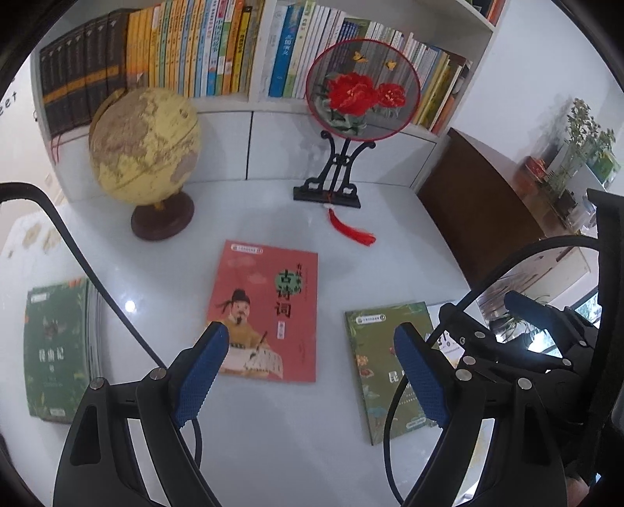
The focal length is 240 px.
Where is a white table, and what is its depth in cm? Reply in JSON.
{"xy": [272, 448], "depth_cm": 24.2}
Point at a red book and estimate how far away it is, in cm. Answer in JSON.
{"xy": [269, 312], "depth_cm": 35.4}
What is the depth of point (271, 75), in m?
0.368
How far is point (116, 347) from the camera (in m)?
0.257
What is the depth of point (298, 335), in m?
0.343
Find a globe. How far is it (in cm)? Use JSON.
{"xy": [144, 144], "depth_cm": 21.7}
